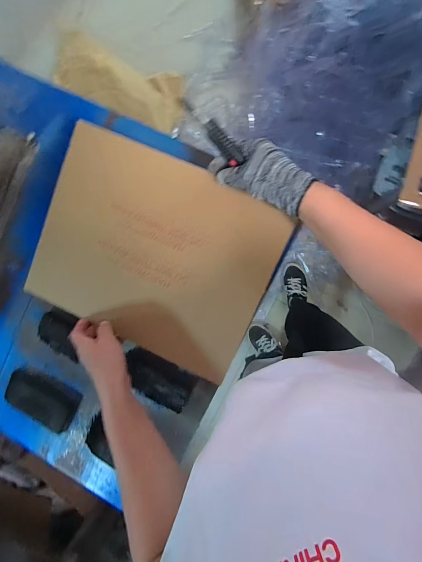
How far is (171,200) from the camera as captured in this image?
0.46m

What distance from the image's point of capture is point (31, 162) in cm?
58.0

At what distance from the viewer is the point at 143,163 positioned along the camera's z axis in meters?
0.46

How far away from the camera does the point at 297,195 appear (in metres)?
0.35

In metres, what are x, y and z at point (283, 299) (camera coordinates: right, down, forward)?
(0.363, 0.090, 1.429)

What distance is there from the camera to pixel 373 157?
118.0 centimetres

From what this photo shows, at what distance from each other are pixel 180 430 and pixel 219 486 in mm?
306

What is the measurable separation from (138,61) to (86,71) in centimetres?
27.6

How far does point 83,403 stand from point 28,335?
18.4 cm

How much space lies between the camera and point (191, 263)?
1.538ft

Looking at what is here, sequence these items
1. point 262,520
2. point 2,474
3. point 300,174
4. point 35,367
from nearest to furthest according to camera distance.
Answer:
point 262,520
point 300,174
point 35,367
point 2,474

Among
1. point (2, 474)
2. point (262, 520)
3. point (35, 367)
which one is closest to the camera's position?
point (262, 520)

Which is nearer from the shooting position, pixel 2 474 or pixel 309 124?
pixel 309 124

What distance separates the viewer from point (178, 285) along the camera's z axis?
0.47m

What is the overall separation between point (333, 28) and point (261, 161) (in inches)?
40.78

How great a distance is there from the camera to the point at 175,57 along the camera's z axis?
156.0 cm

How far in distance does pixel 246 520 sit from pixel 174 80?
71.11 inches

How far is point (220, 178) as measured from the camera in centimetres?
42.7

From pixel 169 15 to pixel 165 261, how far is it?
1844mm

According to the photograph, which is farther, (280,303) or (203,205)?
(280,303)

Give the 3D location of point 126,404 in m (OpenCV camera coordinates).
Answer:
(-0.120, 0.176, 0.410)

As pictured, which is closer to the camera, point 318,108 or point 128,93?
point 318,108

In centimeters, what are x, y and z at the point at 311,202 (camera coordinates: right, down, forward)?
(12.4, -9.6, 35.3)
